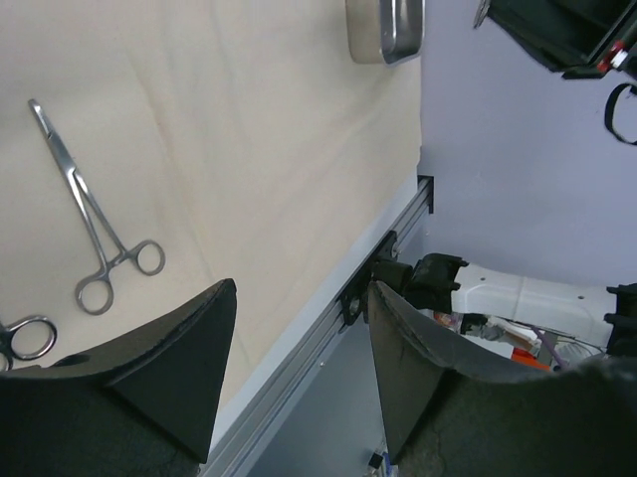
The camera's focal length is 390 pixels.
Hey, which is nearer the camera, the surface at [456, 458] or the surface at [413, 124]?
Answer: the surface at [456, 458]
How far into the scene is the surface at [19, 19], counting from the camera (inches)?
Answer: 8.0 inches
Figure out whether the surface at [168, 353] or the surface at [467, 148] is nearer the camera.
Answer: the surface at [168, 353]
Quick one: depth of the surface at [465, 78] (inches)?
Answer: 27.9 inches
